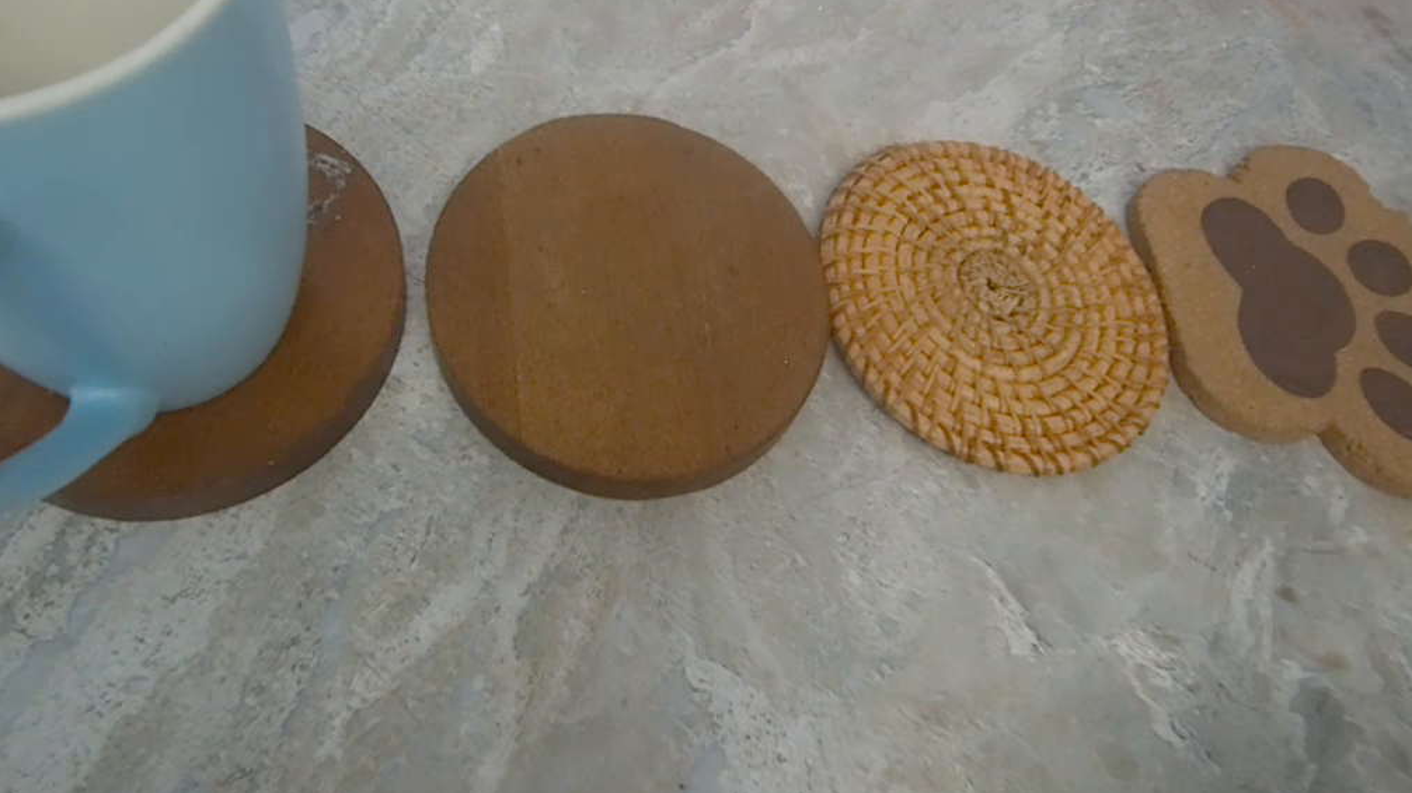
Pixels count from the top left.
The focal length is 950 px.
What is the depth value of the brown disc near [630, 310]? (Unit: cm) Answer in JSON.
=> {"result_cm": 24.7}
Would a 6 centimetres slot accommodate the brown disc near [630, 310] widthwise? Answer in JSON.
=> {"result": false}
